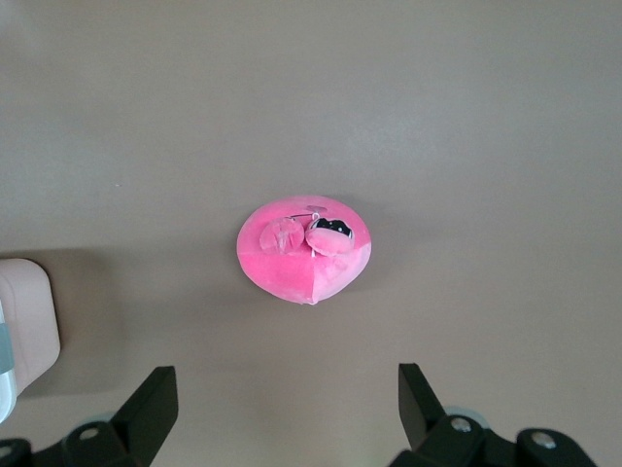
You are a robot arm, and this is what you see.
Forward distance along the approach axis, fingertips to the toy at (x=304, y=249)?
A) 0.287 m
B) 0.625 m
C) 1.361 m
A)

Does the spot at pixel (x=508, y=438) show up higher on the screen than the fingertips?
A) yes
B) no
B)

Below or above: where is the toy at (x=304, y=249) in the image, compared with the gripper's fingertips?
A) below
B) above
B)

